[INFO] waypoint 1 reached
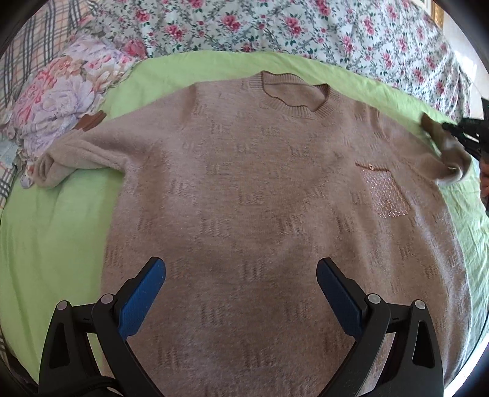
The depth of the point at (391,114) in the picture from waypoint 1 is 29.5 centimetres.
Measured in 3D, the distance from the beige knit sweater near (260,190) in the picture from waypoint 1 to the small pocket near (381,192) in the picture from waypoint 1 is 17.0 centimetres.
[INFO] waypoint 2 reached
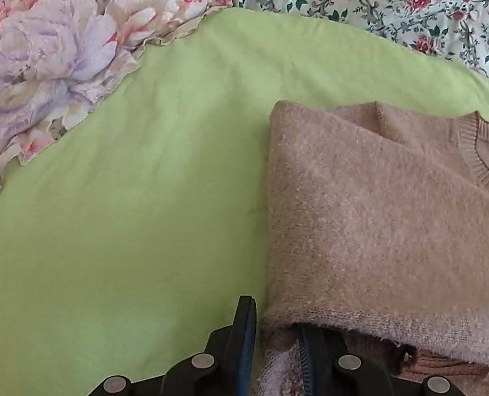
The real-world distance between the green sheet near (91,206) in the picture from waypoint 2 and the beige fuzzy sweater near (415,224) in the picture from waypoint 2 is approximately 18.7 centimetres.
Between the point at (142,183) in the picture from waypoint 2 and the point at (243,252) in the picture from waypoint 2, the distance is 8.2 centimetres.
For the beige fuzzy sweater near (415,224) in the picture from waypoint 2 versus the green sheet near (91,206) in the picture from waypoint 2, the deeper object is the green sheet.
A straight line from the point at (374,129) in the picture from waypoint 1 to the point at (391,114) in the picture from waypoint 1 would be 12.4 centimetres long.
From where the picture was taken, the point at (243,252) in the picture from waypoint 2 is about 15.0 centimetres away.
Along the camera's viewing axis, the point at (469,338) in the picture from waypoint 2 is 7.9 centimetres out.
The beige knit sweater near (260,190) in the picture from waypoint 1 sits 18.5 centimetres from the camera.
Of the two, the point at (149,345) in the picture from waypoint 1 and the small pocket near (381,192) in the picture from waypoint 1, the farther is the small pocket near (381,192) in the picture from waypoint 1.
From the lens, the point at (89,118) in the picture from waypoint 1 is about 25.9 centimetres away.
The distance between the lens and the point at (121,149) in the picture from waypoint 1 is 19.4 centimetres.
